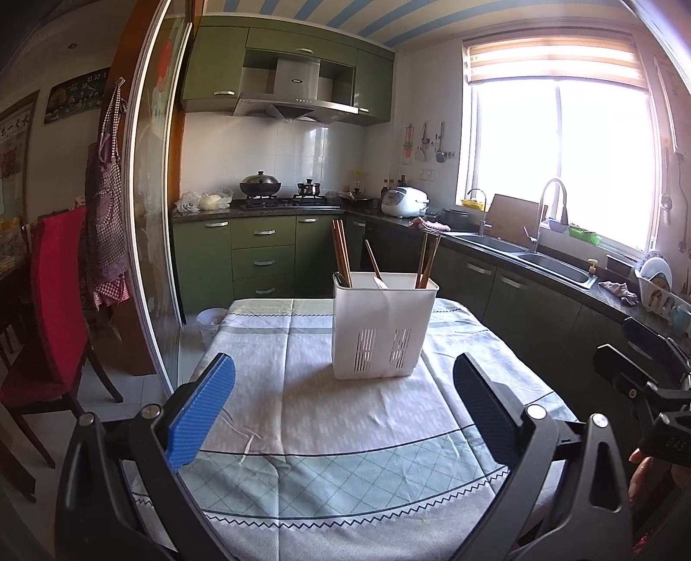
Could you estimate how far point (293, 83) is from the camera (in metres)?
1.627

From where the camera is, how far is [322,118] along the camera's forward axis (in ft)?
6.625

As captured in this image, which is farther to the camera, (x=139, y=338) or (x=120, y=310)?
(x=139, y=338)

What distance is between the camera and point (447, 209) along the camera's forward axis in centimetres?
167.7

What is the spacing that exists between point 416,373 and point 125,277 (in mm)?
1263

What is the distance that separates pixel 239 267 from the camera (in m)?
1.758

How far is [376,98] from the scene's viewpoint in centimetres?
190.4

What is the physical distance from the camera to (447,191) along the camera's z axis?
1.770 metres

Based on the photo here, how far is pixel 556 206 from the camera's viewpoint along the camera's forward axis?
115.1 cm

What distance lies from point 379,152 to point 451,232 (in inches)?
52.11

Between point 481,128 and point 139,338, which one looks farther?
point 481,128

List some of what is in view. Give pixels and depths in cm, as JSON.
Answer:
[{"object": "cloth-covered table", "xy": [302, 414], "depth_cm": 32.2}, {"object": "white utensil holder", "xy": [381, 330], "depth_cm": 36.4}]

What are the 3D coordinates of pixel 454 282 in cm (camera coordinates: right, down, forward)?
(52.3, -0.4, 118.4)

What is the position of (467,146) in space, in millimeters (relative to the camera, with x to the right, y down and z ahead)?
(908, -993, 1605)

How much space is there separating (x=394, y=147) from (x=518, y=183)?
3.799 feet

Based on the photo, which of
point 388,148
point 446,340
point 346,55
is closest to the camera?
point 446,340

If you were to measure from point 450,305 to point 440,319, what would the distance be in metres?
0.097

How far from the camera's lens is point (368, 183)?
241.3 centimetres
